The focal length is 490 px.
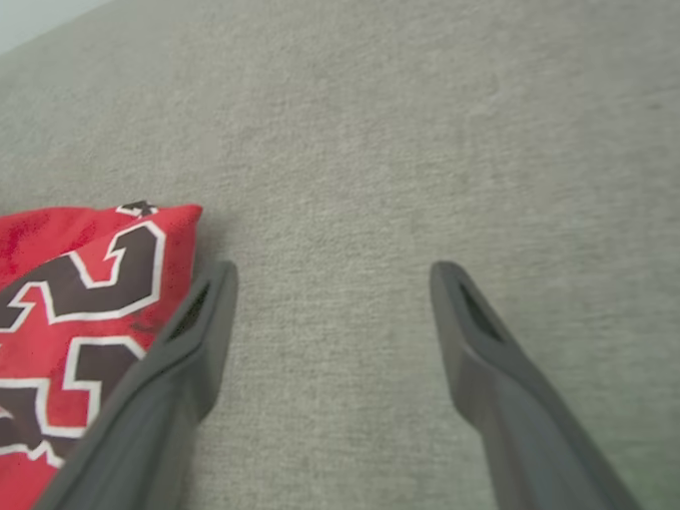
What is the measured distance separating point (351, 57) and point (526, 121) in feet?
0.284

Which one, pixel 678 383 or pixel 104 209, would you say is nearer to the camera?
pixel 678 383

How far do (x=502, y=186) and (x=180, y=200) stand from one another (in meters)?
0.131

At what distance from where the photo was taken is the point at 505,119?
0.545 ft

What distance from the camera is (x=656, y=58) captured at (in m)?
0.157

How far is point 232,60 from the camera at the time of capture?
25.0 cm

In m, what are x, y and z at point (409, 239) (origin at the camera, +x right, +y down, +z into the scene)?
(0.022, -0.005, 0.158)

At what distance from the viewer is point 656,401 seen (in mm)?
118

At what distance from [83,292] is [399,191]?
4.40 inches

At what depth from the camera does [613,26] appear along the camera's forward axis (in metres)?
0.170

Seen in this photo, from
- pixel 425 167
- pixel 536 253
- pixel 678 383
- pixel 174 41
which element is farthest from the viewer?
pixel 174 41

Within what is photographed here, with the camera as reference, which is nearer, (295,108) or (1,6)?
(295,108)

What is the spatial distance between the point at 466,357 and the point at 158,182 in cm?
18.2

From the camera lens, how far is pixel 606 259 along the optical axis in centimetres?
13.5

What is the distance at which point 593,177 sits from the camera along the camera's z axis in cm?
14.6

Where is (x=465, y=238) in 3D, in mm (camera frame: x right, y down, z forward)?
(39, -5, 151)

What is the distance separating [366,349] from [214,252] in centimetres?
7.5

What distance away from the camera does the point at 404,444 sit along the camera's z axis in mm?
133

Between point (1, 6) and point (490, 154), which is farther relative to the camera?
point (1, 6)

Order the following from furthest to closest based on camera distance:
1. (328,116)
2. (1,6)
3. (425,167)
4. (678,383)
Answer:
(1,6) > (328,116) > (425,167) > (678,383)

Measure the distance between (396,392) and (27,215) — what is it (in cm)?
19.0

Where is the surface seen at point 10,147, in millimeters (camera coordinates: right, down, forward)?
(-213, -70, 304)

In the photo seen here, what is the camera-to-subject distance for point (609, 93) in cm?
15.7
